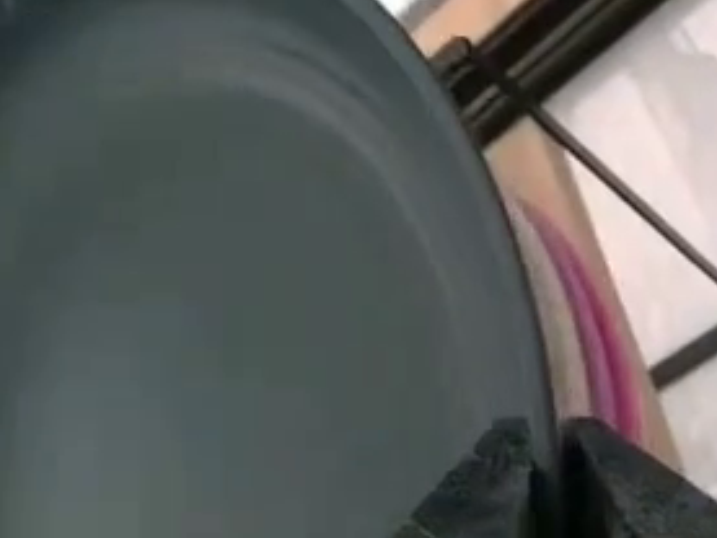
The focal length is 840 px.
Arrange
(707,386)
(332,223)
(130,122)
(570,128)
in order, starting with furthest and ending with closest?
(570,128)
(707,386)
(130,122)
(332,223)

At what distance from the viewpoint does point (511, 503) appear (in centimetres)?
7.7

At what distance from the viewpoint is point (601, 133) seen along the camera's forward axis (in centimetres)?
41.0

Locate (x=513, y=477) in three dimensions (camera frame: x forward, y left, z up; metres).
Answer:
(0.084, -0.016, -0.021)

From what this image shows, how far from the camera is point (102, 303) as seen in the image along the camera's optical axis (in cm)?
19.7

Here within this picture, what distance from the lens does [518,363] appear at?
0.379 feet

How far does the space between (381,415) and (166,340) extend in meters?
0.060

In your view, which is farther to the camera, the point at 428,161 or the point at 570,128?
the point at 570,128

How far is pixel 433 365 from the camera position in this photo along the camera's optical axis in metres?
0.136

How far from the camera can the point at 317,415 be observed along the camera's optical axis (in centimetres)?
15.7

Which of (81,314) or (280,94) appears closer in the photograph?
(280,94)

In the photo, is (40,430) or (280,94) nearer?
(280,94)

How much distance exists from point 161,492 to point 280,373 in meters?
0.041

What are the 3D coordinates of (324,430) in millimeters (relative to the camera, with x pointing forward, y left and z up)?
(155, 6, -30)

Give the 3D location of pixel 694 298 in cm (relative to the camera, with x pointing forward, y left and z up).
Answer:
(32.6, -13.7, -1.2)

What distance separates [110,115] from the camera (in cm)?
19.0

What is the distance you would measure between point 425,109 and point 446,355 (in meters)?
0.038

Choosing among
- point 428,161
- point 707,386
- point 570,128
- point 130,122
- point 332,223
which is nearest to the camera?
point 428,161

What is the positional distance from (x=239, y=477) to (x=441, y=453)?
0.172 feet

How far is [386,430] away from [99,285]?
8.5 centimetres

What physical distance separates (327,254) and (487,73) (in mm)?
354

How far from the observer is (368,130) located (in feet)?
0.481

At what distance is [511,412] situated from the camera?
118 millimetres
